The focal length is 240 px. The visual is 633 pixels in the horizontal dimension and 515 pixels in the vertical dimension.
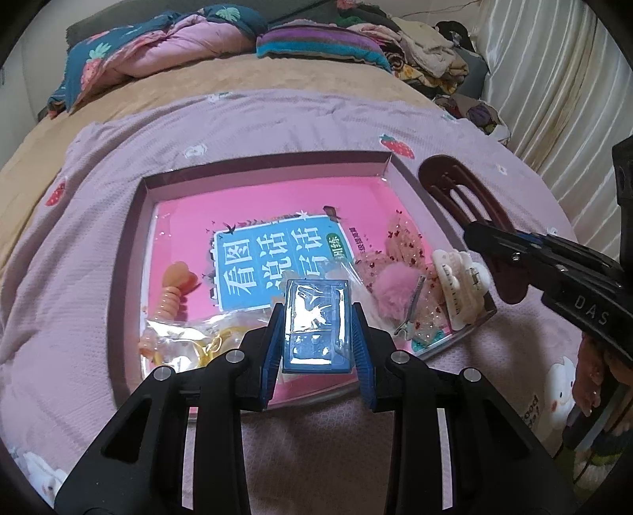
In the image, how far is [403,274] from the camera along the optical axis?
159 mm

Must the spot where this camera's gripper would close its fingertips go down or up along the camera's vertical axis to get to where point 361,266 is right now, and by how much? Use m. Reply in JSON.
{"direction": "up", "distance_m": 0.023}

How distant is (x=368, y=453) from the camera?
0.127 metres

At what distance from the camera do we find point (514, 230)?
11.6cm

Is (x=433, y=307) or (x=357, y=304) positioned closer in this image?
(x=357, y=304)

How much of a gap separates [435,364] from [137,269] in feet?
0.898

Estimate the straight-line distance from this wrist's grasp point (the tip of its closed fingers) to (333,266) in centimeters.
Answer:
8.7

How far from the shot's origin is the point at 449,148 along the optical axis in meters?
0.402

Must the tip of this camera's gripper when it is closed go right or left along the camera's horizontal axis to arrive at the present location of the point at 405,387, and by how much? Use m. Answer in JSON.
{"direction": "right", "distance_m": 0.028}

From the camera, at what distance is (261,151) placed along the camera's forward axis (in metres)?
0.297

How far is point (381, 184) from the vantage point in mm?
297

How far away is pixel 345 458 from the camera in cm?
12.4

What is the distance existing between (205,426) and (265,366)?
32mm

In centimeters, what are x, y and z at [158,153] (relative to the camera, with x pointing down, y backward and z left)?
(-14.2, -27.6, 22.6)

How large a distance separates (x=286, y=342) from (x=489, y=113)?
1.751 metres

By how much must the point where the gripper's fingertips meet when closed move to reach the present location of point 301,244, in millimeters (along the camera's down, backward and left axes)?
(-42, -91, 13)

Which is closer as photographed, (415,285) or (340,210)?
(415,285)

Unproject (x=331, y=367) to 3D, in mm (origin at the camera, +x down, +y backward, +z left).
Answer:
(47, -91, -6)

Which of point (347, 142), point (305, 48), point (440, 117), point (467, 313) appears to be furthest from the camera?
point (305, 48)

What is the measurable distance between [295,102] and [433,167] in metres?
0.401

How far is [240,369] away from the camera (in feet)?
0.235

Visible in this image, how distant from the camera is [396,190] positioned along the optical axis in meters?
0.289

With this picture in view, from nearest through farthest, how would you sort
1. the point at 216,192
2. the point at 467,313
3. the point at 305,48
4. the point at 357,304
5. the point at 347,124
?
the point at 357,304, the point at 467,313, the point at 216,192, the point at 347,124, the point at 305,48

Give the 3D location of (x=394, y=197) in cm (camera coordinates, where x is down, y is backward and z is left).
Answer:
(-6.8, -28.6, -9.7)

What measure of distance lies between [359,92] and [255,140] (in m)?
0.408

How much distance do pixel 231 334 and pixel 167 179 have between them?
0.615ft

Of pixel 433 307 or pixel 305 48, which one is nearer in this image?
pixel 433 307
